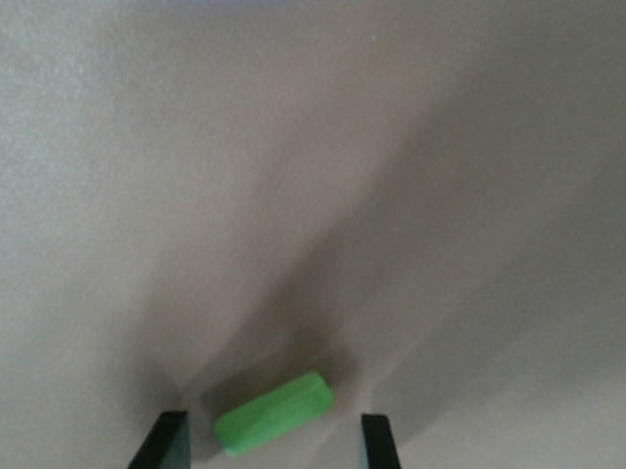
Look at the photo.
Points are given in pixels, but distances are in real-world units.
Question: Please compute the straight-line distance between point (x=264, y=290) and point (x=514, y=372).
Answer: Roughly 0.073 meters.

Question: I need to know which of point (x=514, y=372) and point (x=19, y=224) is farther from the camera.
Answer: Point (x=514, y=372).

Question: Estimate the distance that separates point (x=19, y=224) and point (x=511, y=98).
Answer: Roughly 0.120 meters.

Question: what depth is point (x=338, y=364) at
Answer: Roughly 0.157 meters.

